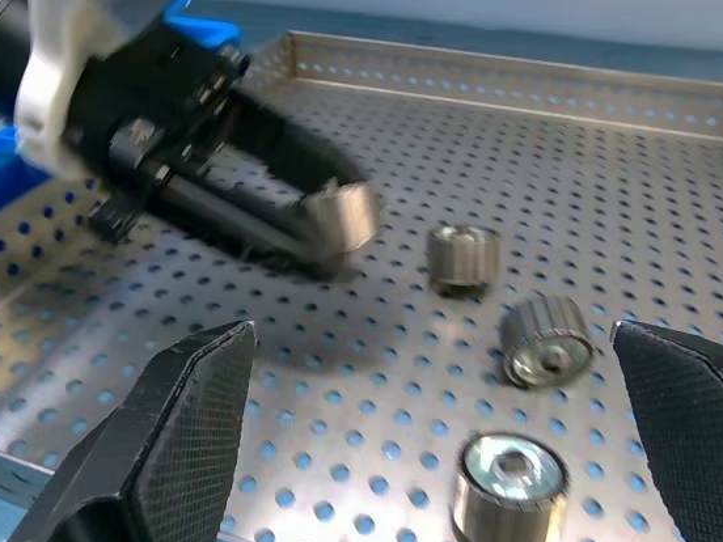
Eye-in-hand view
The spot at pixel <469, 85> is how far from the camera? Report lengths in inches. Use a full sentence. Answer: In camera coordinates, the spot at pixel <469, 85> has a depth of 17.3 inches.
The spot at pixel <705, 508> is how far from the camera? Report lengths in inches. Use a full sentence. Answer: In camera coordinates, the spot at pixel <705, 508> has a depth of 2.8 inches.
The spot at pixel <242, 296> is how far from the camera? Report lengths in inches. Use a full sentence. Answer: In camera coordinates, the spot at pixel <242, 296> has a depth of 10.0 inches.
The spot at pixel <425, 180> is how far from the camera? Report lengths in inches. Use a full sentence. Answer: In camera coordinates, the spot at pixel <425, 180> has a depth of 13.4 inches.
